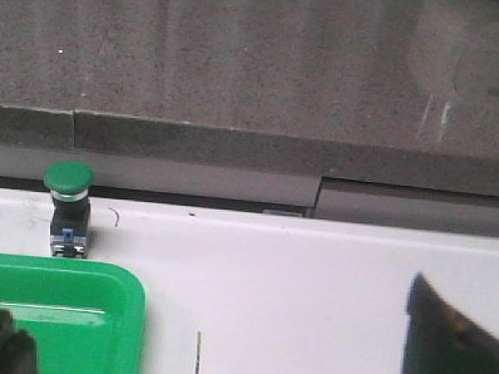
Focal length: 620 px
> How far to go forward till I'm level with the green button? Round it. Use a full sentence.
Ignoring sideways offset, the green button is ahead of the fingertips along the approach axis by 35 centimetres.
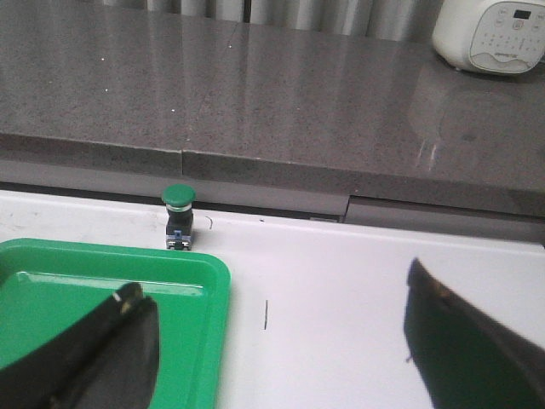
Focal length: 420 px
> How far to go forward till I'm level with the green button? Round it. Use a full sentence.
Ignoring sideways offset, the green button is ahead of the fingertips along the approach axis by 35 centimetres.
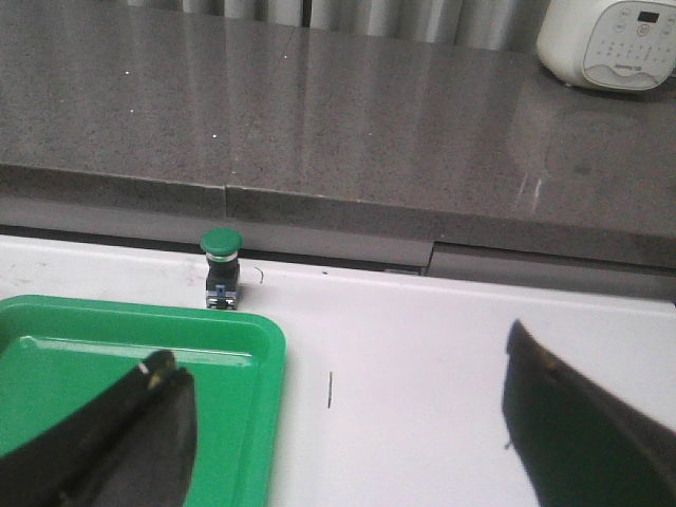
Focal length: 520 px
> How far to go forward till I'm level with the green button? Round it. Use a full sentence.
Ignoring sideways offset, the green button is ahead of the fingertips along the approach axis by 35 centimetres.
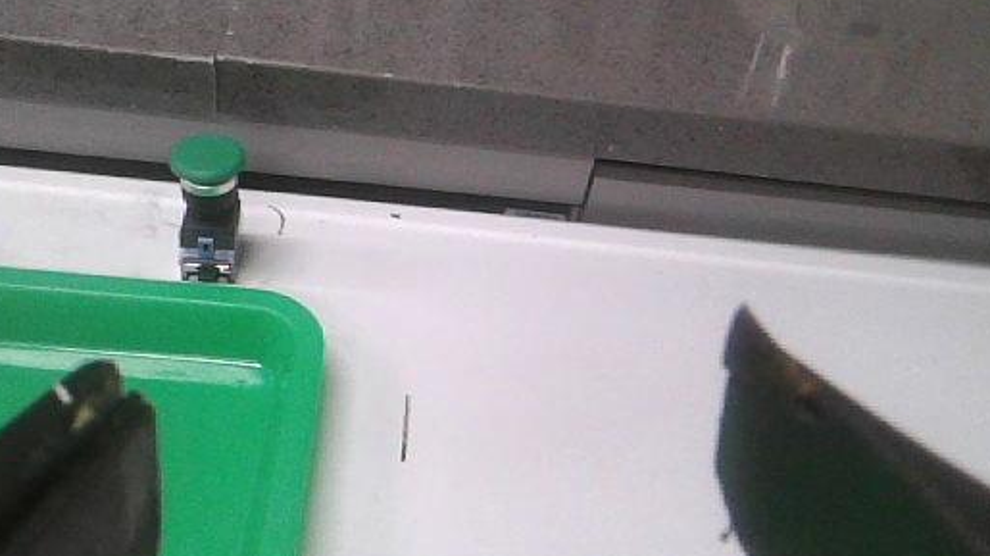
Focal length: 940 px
> How far to go forward till I'm level with the green button? Round it. Use a full sentence.
Ignoring sideways offset, the green button is ahead of the fingertips along the approach axis by 35 centimetres.
